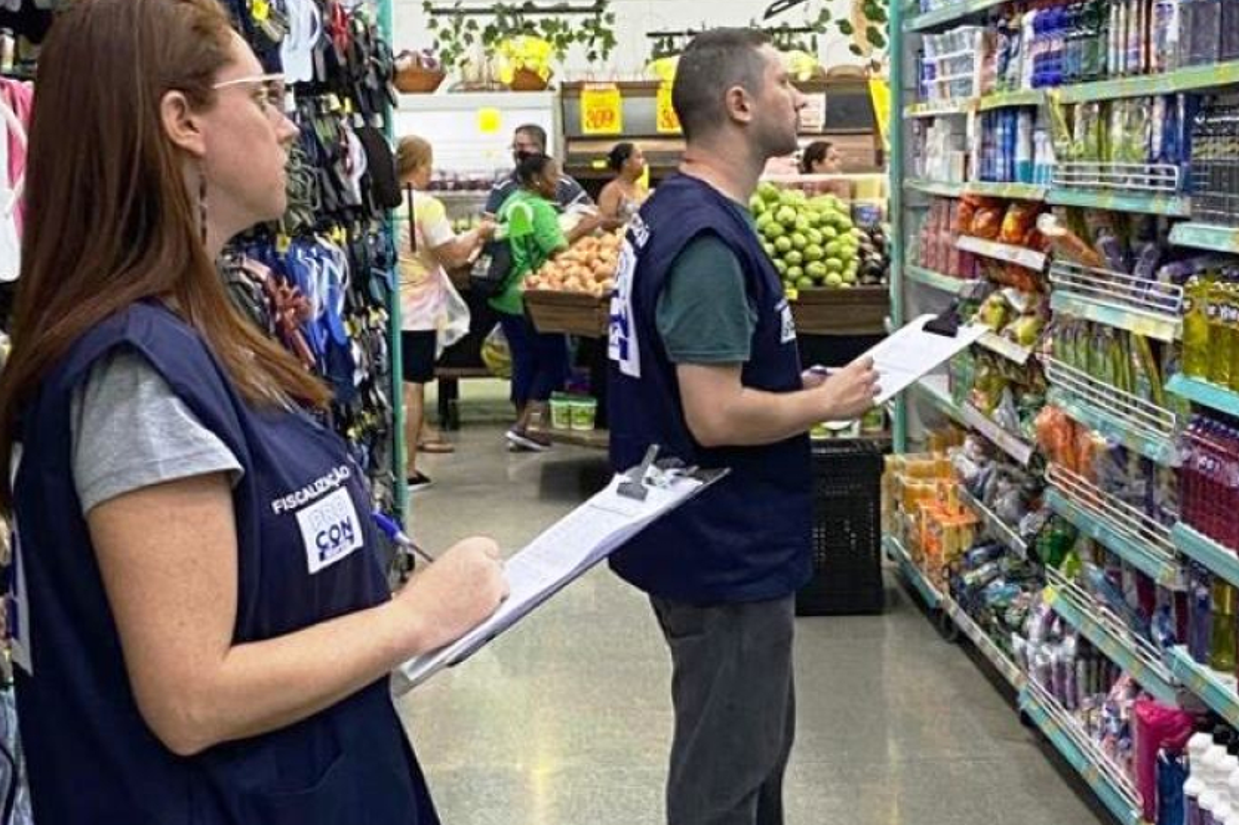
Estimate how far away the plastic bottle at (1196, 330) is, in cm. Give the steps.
Endpoints: (1200, 270), (1192, 376)
Real size ≈ 21.7 cm
Size in pixels = √((1200 - 1192)² + (376 - 270)²) = 106 px
Focal length ≈ 1690 px
Distance = focal length · real size / size in pixels = 1690 · 21.7 / 106 = 346.0 cm
